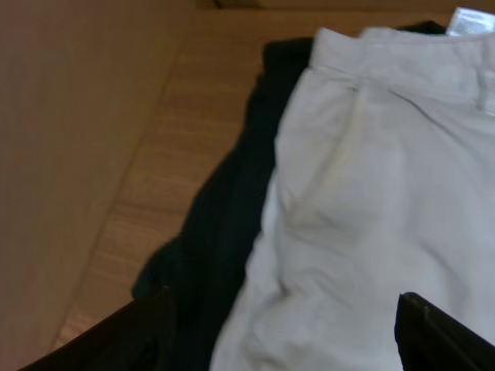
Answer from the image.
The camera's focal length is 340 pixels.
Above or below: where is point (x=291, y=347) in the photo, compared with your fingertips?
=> below
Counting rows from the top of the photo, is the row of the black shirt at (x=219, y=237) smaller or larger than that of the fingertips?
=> smaller
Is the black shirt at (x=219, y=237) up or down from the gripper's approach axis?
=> down
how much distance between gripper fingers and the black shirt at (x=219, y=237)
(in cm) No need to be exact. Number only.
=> 19
